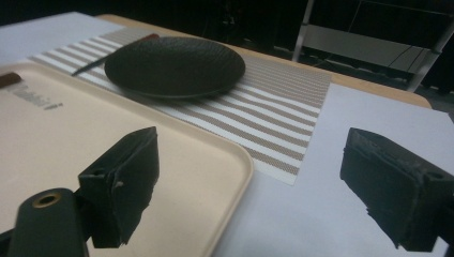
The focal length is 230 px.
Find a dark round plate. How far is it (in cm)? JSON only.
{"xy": [164, 66], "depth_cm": 37.2}
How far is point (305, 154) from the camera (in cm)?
25.5
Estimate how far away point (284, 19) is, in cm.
192.4
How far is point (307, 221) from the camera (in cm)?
19.5
